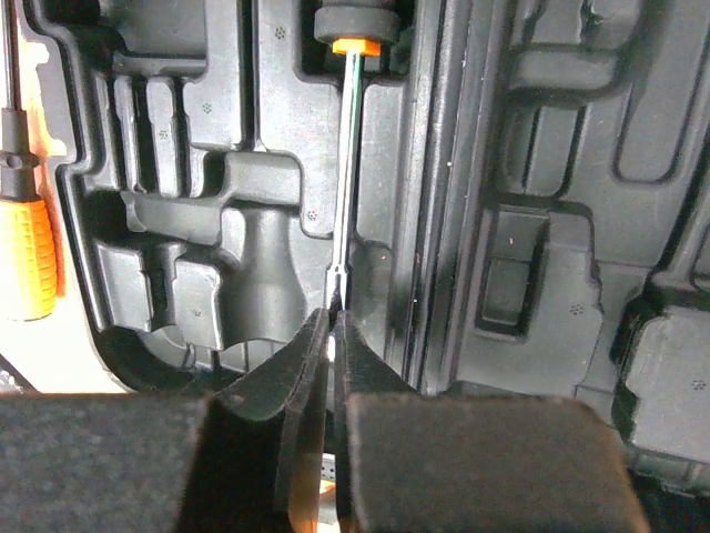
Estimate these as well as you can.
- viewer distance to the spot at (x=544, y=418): 3.3 centimeters
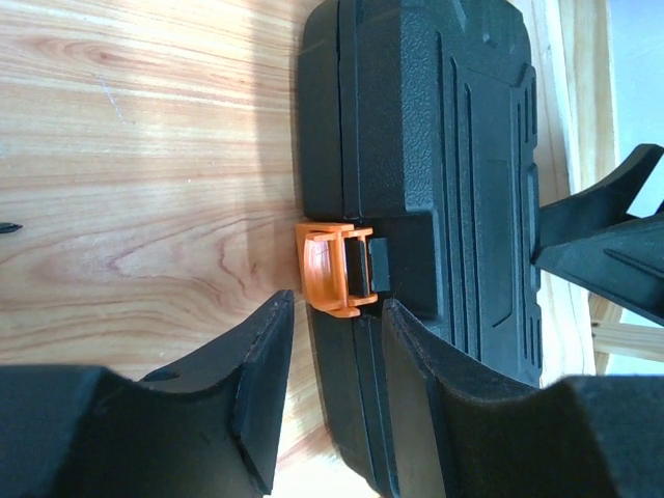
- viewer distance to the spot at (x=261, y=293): 17.9 centimeters
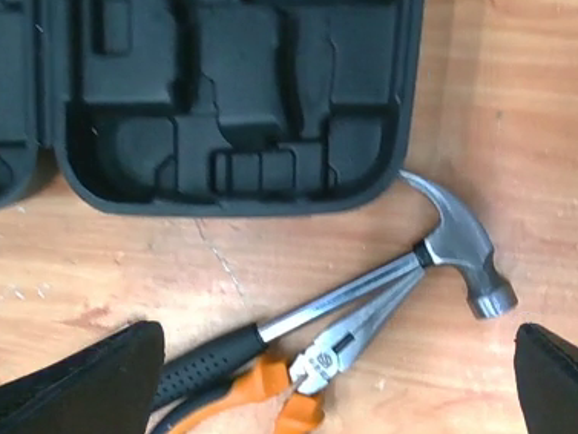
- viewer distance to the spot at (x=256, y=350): 26.1 centimeters
